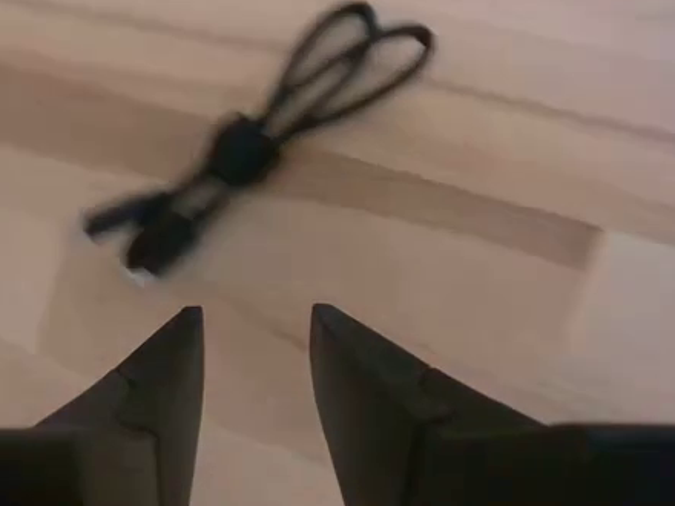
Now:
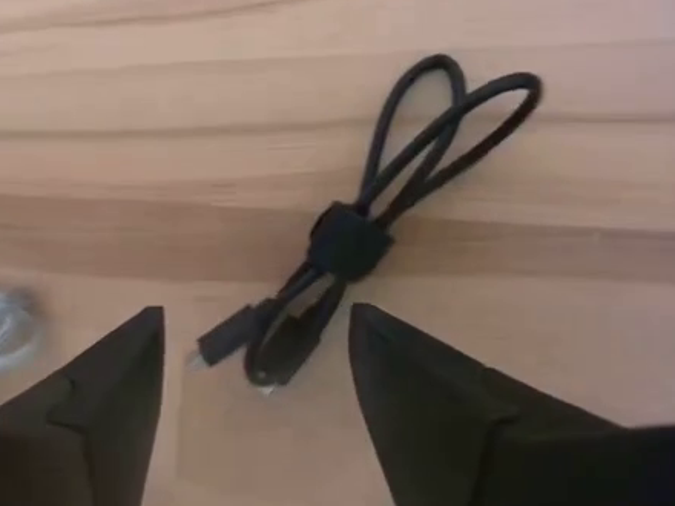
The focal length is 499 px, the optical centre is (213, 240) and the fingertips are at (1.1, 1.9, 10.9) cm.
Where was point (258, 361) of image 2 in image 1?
[140, 250]
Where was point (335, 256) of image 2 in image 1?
[232, 167]
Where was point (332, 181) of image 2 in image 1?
[238, 95]
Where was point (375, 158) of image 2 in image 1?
[284, 82]
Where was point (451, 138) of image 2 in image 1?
[353, 78]
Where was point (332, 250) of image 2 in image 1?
[231, 160]
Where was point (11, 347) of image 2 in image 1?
out of view
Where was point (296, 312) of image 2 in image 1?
[186, 213]
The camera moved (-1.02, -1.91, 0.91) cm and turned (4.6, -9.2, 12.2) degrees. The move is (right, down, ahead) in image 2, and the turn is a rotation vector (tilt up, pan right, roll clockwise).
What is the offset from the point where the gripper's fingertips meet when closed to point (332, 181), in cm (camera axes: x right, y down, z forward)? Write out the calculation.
Same point in image 1: (238, 95)
Lens distortion: small
Corrected for the turn = (238, 95) rotated by (-4.6, 9.2, -12.2) degrees = (291, 125)
Disparity in y = 125 - 181 = -56 px
Pixels from centre = 125 - 240 = -115 px
Depth = (focal length * move down - pixels from centre * move ahead) / disparity = (499 * (-1.91) - (-115) * 0.91) / (-56) = (-953.09 - (-104.65)) / (-56) = -848.44 / (-56) = 15.2 cm
Right of the camera = (x - centre x) * depth / focal length = (332 - 213) * 15.2 / 499 = 3.6 cm
Down from the camera = (y - centre y) * depth / focal length = (181 - 240) * 15.2 / 499 = -1.8 cm
Offset = (right, down, depth) - fingertips = (3.6, -1.8, 15.2) - (1.1, 1.9, 10.9) = (2.5, -3.7, 4.3) cm
If I closed now, would that point be between the fingertips? no
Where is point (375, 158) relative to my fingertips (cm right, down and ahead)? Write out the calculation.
Same point in image 1: (284, 82)
Lens distortion: small
Corrected for the turn = (284, 82) rotated by (-4.6, 9.2, -12.2) degrees = (333, 101)
Disparity in y = 101 - 158 = -57 px
Pixels from centre = 101 - 240 = -139 px
Depth = (focal length * move down - pixels from centre * move ahead) / disparity = (499 * (-1.91) - (-139) * 0.91) / (-57) = (-953.09 - (-126.49)) / (-57) = -826.6 / (-57) = 14.5 cm
Right of the camera = (x - centre x) * depth / focal length = (375 - 213) * 14.5 / 499 = 4.7 cm
Down from the camera = (y - centre y) * depth / focal length = (158 - 240) * 14.5 / 499 = -2.4 cm
Offset = (right, down, depth) - fingertips = (4.7, -2.4, 14.5) - (1.1, 1.9, 10.9) = (3.6, -4.3, 3.6) cm
If I closed now, would that point be between the fingertips? no
